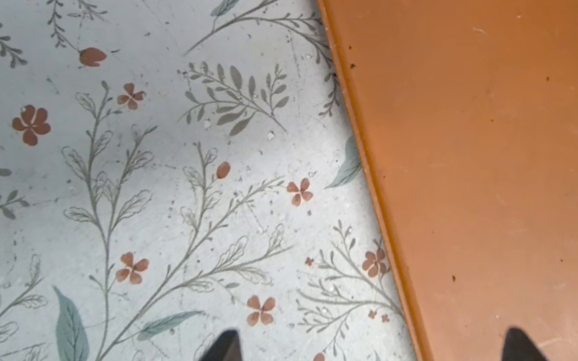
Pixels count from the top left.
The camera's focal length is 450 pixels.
[INFO] the surface at (175, 215) depth: 236 mm
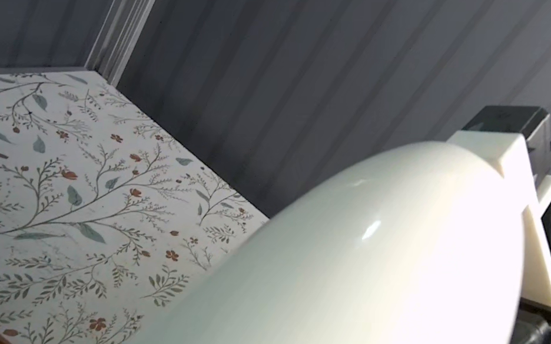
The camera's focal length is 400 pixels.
[INFO] the surface at (29, 110) depth: 609 mm
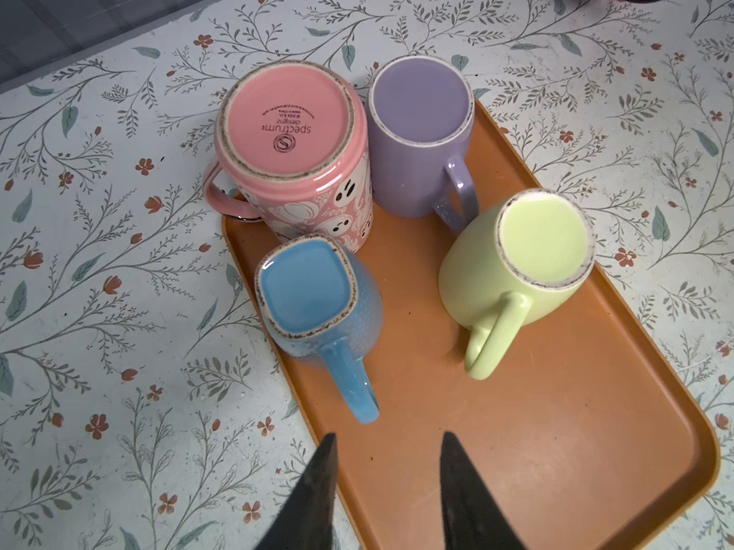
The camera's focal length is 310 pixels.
[INFO] the surface at (148, 144) depth: 314 mm
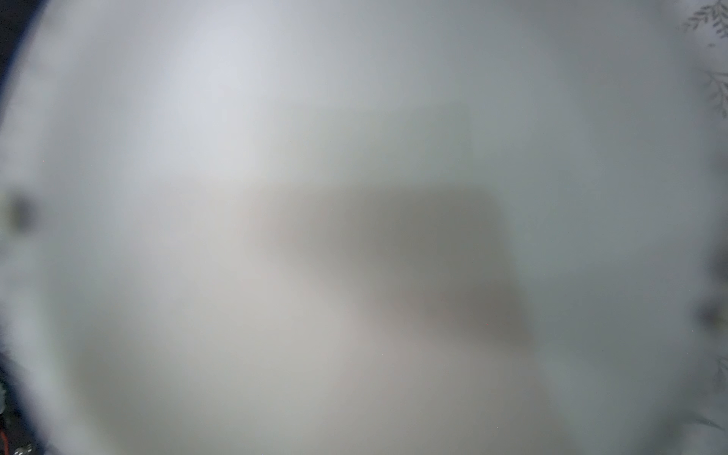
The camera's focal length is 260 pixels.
[INFO] the surface at (63, 160) depth: 44 mm
